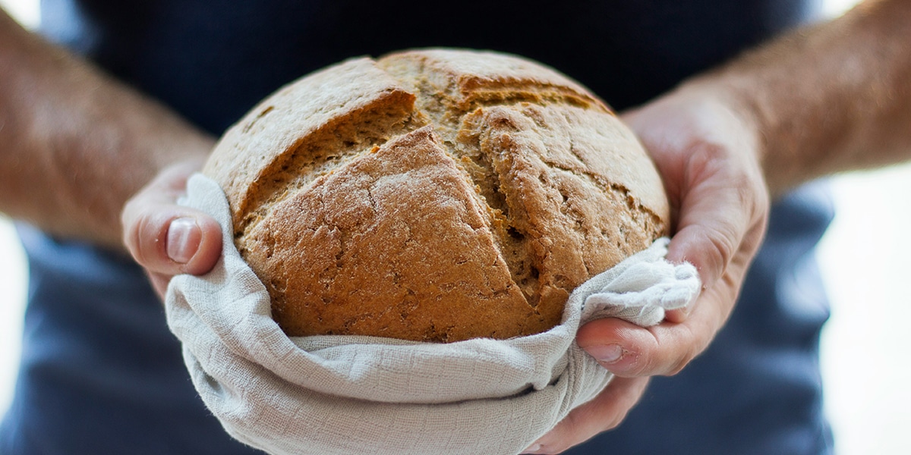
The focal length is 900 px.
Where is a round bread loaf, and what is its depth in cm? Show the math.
Position in the image: (433, 195)
Opposite edges: (229, 202), (663, 191)
Size in the image = sqrt((663 - 229)^2 + (202 - 191)^2) = 434 px
Real size ≈ 19.5 cm
Distance from the camera = focal length * real size / size in the image = 900 * 19.5 / 434 = 40.4 cm
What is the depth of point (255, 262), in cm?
40.6
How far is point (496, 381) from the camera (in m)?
0.38
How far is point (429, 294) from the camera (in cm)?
38.4
